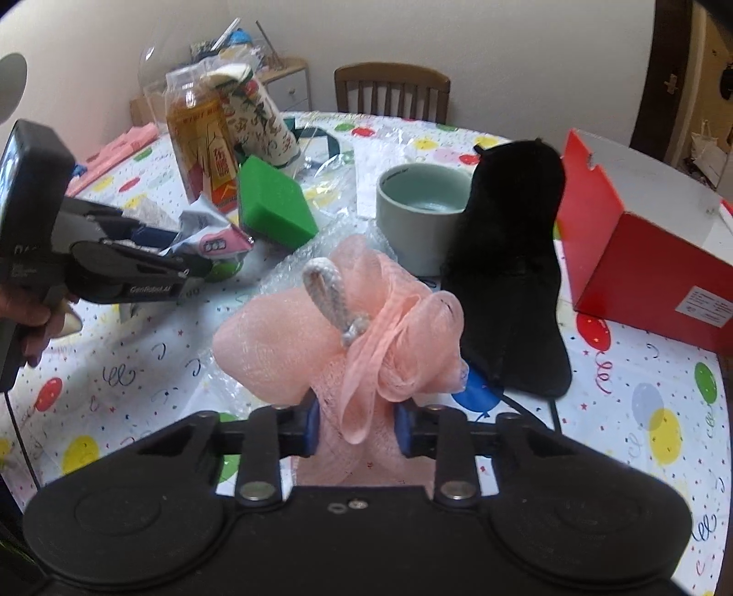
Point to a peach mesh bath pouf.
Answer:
(339, 330)

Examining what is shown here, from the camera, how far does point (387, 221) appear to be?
0.812 ft

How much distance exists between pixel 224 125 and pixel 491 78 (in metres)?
1.015

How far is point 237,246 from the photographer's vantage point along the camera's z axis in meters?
0.246

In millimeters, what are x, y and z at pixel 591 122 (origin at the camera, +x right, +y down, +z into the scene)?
(804, -663, 849)

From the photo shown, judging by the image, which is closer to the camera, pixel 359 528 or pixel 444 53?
pixel 359 528

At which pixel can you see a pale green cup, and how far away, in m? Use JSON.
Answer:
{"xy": [421, 215], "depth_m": 0.225}

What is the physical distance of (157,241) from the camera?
24.6cm

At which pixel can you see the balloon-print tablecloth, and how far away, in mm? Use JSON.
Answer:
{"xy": [642, 412], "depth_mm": 184}

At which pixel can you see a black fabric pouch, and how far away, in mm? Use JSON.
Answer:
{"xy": [509, 256], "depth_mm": 250}

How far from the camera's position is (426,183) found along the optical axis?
284mm

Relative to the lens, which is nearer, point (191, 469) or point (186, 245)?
point (191, 469)

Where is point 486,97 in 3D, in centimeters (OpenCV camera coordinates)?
(43.4, -74.0, 94.9)

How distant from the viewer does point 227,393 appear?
0.217 metres

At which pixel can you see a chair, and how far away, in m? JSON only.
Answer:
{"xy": [392, 94], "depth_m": 1.043}

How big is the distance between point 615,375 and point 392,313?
208mm

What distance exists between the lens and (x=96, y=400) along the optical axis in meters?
0.209

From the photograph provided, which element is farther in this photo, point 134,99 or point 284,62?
point 284,62

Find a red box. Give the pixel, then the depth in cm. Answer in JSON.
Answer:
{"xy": [642, 242], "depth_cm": 17.8}

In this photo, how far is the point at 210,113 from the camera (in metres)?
0.284

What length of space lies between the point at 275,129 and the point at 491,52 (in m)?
0.962

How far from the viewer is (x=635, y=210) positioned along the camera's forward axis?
31.9 centimetres

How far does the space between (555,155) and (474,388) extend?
0.572 ft
